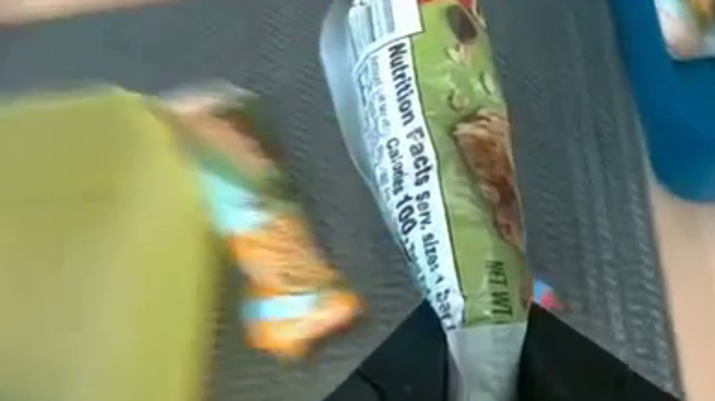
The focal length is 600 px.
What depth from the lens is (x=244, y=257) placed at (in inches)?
9.39

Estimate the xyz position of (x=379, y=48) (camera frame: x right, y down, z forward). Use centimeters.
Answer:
(0.4, -2.8, 11.3)

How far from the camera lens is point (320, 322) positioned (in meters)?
0.226

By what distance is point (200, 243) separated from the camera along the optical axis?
0.250 meters

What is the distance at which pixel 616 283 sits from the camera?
219 millimetres

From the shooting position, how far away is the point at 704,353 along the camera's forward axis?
7.89 inches

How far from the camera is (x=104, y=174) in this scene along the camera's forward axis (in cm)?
28.5

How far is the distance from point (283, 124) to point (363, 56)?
18.0cm

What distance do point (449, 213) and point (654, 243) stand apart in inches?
6.31

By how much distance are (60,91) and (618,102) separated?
0.288m

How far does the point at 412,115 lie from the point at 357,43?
0.023m

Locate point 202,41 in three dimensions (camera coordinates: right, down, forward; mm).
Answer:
(-82, -84, 331)

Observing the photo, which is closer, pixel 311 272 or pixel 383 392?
pixel 383 392

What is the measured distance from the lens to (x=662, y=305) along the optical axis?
21.1cm

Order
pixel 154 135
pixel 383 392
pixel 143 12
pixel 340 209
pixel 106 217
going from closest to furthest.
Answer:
pixel 383 392
pixel 154 135
pixel 340 209
pixel 106 217
pixel 143 12

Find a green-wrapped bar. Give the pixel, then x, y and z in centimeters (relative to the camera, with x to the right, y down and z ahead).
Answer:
(436, 150), at (1.4, -0.8, 10.1)

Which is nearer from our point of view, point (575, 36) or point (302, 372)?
point (302, 372)

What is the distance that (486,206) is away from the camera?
0.097 metres
